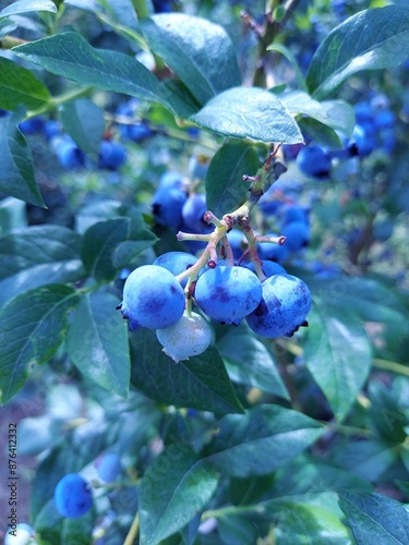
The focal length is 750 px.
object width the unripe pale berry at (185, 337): 1.2 cm
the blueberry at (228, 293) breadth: 1.5 cm
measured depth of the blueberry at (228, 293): 16.9 cm
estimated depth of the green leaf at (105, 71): 19.0 cm
